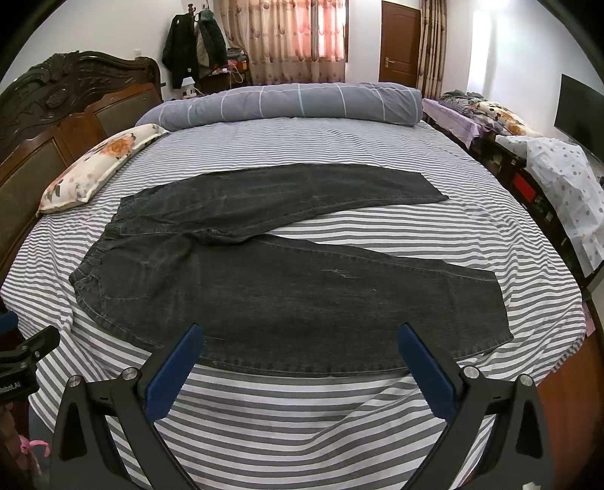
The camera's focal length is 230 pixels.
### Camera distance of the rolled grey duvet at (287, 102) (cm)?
91.1 cm

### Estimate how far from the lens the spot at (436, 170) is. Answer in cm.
60.9 cm

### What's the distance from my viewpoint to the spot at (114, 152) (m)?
0.603 m

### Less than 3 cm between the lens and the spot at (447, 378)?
no

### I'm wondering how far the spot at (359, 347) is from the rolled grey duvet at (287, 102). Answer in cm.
105.8 cm

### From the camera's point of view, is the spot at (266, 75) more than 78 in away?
yes

